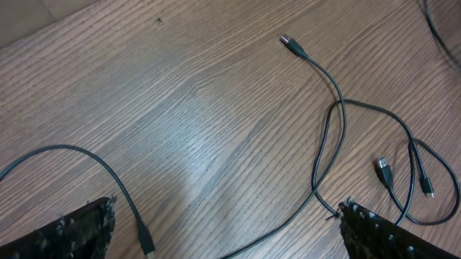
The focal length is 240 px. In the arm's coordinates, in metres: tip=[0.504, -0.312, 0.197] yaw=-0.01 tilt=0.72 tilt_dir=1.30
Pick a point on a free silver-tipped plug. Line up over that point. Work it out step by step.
Free silver-tipped plug: pixel (289, 43)
Going straight down, the gripper lands at: (193, 194)
Error right in the image ≈ 0.130 m
Error up in the image ≈ 0.219 m
Image right, in the arm's axes = (cos(yaw), sin(yaw)) = (cos(-0.01), sin(-0.01)) = (1.000, -0.010)
Image up, in the arm's axes = (-sin(yaw), cos(yaw)) = (0.010, 1.000)
Move = error right · image right + error up · image up = 0.130 · (1.000, -0.010) + 0.219 · (0.010, 1.000) = (0.132, 0.218) m
New position = tip + move = (0.504, -0.312) + (0.132, 0.218) = (0.636, -0.094) m
Length of the move = √(0.132² + 0.218²) = 0.255 m
Lined up before the move (within 0.02 m)? 0.255 ≥ 0.02, so no
